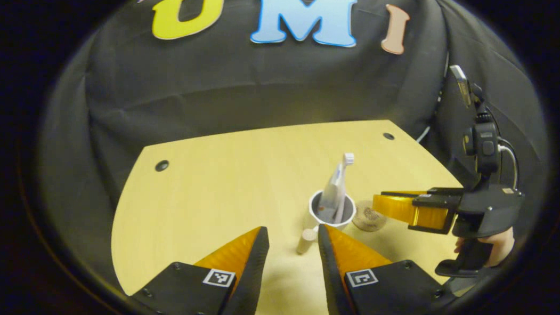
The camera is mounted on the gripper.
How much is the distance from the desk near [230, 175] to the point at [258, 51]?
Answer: 56.8 centimetres
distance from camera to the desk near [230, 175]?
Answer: 45.5 centimetres
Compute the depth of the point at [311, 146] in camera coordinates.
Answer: 57.7 centimetres
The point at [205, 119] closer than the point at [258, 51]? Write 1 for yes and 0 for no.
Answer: 0
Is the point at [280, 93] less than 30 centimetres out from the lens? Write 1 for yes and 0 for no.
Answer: 0
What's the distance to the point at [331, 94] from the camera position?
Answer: 73.6 centimetres
